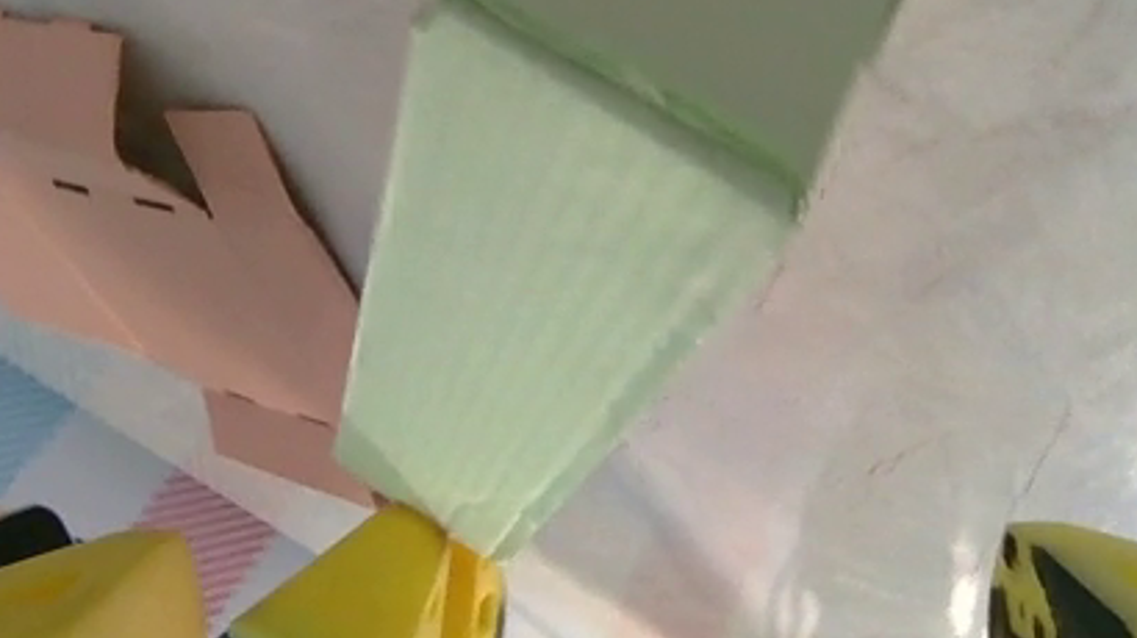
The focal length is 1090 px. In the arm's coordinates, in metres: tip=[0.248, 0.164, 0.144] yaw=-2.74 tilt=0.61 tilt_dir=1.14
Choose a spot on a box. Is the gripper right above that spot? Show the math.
Box: at (669, 29)
Going straight down, the gripper lands at: (725, 312)
Error right in the image ≈ -0.012 m
Error up in the image ≈ 0.026 m
Image right, in the arm's axes = (cos(yaw), sin(yaw)) = (cos(-2.74), sin(-2.74)) = (-0.920, -0.391)
Image up, in the arm's axes = (-sin(yaw), cos(yaw)) = (0.391, -0.920)
Move = error right × image right + error up × image up = -0.012 × (-0.920, -0.391) + 0.026 × (0.391, -0.920) = (0.021, -0.019) m
Goal = tip + move = (0.248, 0.164) + (0.021, -0.019) = (0.269, 0.145) m
Distance to move = √(0.021² + (-0.019)²) = 0.028 m
Lined up (within 0.02 m)? 0.028 ≥ 0.02, so no
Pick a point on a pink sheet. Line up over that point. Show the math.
Pink sheet: at (87, 223)
Going straight down, the gripper lands at: (725, 312)
Error right in the image ≈ -0.287 m
Error up in the image ≈ -0.250 m (as if seen from straight overhead; perspective puts the point's pixel above the landing spot)
Image right, in the arm's axes = (cos(yaw), sin(yaw)) = (cos(-2.74), sin(-2.74)) = (-0.920, -0.391)
Image up, in the arm's axes = (-sin(yaw), cos(yaw)) = (0.391, -0.920)
Move = error right × image right + error up × image up = -0.287 × (-0.920, -0.391) + (-0.250) × (0.391, -0.920) = (0.166, 0.342) m
Goal = tip + move = (0.248, 0.164) + (0.166, 0.342) = (0.414, 0.506) m
Distance to move = √(0.166² + 0.342²) = 0.380 m
Lined up before moving (within 0.02 m)? 0.380 ≥ 0.02, so no
